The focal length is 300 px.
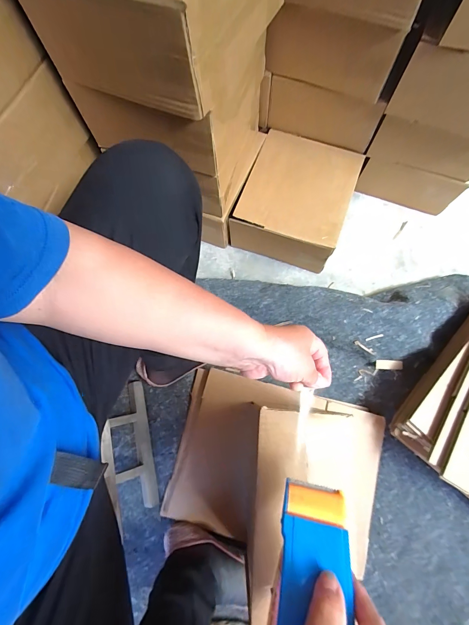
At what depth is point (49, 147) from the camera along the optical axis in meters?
0.490

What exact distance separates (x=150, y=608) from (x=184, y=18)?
0.717m

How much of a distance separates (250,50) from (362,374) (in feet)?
2.035

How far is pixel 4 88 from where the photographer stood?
1.277 feet

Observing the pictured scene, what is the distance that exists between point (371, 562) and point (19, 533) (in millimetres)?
637

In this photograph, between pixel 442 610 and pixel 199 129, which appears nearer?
pixel 199 129

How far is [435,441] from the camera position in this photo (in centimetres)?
53.2

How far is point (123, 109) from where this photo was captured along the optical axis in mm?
437

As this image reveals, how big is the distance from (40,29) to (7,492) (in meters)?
0.518

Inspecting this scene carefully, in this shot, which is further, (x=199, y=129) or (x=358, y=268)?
(x=358, y=268)

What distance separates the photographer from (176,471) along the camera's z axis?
24.09 inches

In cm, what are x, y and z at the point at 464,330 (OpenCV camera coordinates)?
(47.0, 3.6, 61.8)

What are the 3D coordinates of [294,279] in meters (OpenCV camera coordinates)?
(0.146, -0.080, 0.736)

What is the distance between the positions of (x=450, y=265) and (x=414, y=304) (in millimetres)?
233

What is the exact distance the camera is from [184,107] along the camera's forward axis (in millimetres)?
379

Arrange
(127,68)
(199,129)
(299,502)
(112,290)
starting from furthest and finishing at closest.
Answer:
(199,129), (127,68), (299,502), (112,290)

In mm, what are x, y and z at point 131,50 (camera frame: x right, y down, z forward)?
(-118, -302, 348)

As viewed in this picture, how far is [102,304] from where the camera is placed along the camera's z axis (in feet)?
0.844

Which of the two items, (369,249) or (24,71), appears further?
(369,249)

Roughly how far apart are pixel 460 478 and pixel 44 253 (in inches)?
26.18

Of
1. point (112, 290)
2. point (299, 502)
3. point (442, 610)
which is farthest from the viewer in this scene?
point (442, 610)

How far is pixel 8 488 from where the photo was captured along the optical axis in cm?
20.4

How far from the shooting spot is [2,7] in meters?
0.355
